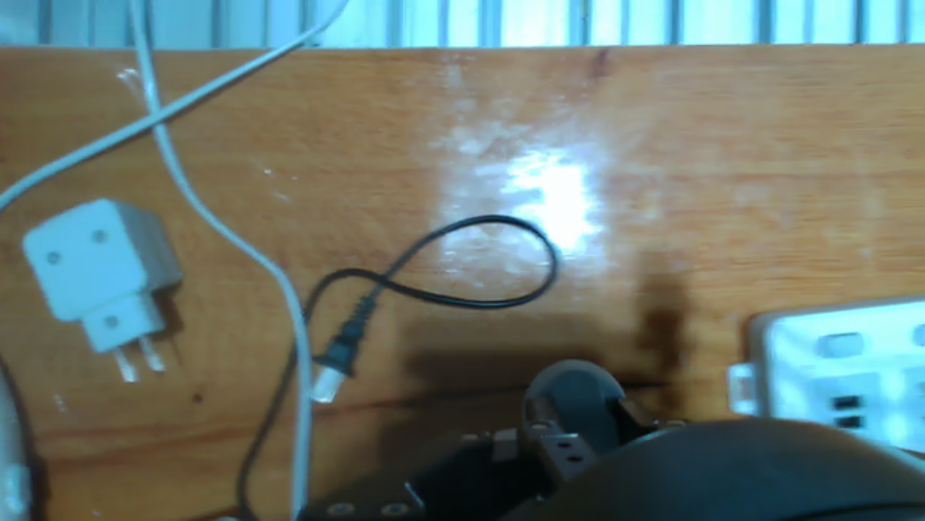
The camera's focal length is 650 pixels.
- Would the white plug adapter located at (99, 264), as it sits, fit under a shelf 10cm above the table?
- yes
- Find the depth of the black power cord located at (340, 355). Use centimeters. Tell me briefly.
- Looking through the camera, the black power cord located at (340, 355) is about 30.8cm away.
